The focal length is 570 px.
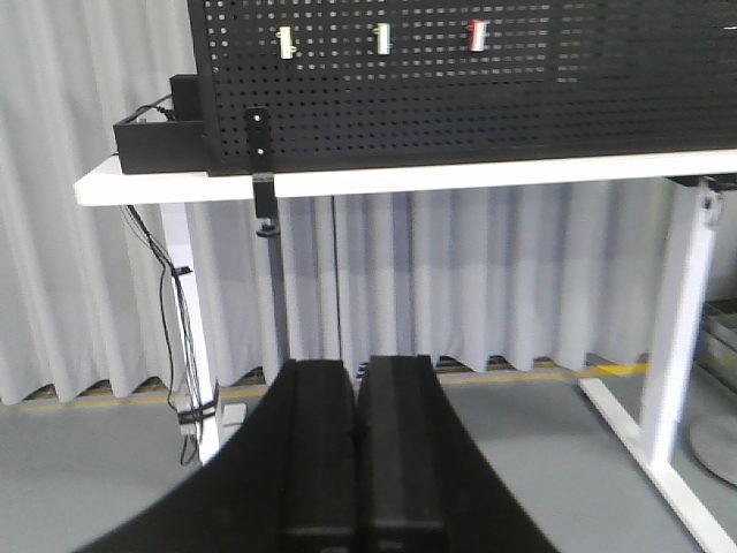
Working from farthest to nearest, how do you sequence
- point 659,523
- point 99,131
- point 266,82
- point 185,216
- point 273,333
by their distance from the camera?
point 273,333
point 99,131
point 659,523
point 185,216
point 266,82

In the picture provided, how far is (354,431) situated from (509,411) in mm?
1642

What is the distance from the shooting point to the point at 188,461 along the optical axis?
1.447 metres

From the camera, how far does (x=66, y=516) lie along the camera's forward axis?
1.290 m

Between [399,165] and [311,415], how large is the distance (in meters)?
0.739

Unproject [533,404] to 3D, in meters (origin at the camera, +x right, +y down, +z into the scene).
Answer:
(0.510, 0.443, 1.652)

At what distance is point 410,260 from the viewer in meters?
1.646

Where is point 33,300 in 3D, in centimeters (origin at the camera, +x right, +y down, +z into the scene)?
(-89.1, 13.3, 157.5)

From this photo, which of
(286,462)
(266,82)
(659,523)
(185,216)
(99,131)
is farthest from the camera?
(99,131)

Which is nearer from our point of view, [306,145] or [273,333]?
[306,145]

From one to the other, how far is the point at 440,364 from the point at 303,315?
0.465 metres

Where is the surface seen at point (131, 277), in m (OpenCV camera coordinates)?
(-0.645, 0.072, 1.631)

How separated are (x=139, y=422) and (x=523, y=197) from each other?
1.245 meters

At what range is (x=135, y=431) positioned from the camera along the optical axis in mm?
1571

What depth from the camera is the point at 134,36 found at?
4.605 feet

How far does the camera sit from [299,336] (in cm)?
165.8

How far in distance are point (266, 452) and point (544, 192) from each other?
63.09 inches

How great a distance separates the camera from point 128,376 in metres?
1.680

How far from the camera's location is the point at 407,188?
802 millimetres

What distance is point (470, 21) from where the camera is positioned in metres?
0.755

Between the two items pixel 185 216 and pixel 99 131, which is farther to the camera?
pixel 99 131

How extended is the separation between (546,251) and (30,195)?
56.20 inches
